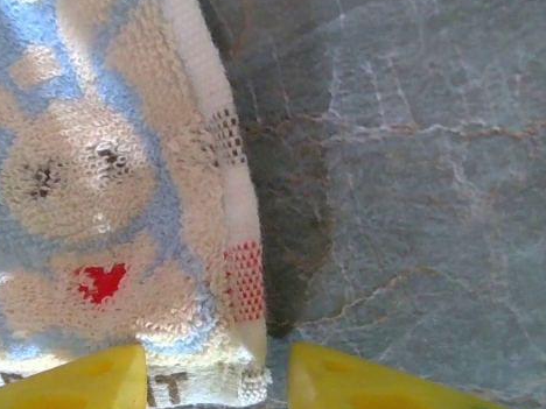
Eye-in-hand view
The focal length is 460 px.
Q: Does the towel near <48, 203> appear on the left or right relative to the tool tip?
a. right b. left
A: b.
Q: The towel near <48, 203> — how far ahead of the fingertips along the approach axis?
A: 0.012 m
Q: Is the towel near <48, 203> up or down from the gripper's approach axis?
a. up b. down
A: a.
